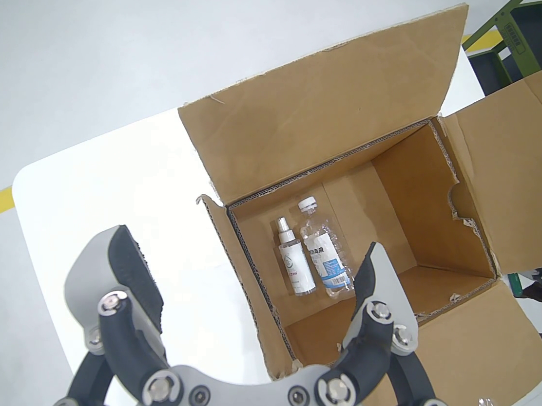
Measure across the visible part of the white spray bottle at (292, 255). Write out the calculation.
Actual size ≈ 13.9 cm
Edge pixels: (279, 217), (306, 293)
Size in the image = √((306 - 279)² + (293 - 217)²) = 81 px
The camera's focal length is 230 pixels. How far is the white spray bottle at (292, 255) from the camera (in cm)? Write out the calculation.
Distance = focal length × actual size / size in the image = 230 × 13.9 / 81 = 39.5 cm
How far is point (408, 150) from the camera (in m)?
0.347
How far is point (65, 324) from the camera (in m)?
0.421
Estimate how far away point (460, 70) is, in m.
0.462
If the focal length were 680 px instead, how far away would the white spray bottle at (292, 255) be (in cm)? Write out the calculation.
Distance = focal length × actual size / size in the image = 680 × 13.9 / 81 = 116.7 cm
